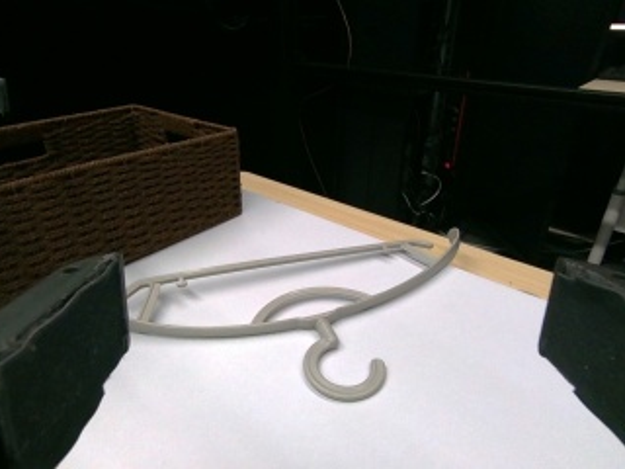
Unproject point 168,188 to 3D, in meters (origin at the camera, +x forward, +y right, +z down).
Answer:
(0.493, -0.170, -0.054)

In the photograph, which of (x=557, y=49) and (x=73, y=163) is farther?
(x=557, y=49)

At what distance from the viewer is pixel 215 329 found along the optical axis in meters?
0.377

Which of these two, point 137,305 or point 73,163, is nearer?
point 137,305

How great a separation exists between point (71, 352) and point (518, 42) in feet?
5.033

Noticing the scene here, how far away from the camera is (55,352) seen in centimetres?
5.9

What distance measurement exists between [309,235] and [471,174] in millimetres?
1255

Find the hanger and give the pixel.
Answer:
(307, 294)

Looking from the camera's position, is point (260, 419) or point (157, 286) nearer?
point (260, 419)

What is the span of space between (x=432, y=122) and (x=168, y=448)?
1.708 metres

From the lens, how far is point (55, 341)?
0.059 meters

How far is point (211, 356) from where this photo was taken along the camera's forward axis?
0.358m

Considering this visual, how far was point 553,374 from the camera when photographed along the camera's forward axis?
1.139 ft

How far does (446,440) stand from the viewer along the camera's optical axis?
292 millimetres

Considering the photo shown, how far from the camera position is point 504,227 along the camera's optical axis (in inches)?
62.03

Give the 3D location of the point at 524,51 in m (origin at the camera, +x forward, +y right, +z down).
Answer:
(1.306, 0.637, -0.551)

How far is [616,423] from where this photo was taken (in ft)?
0.234

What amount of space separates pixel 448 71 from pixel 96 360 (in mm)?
1645
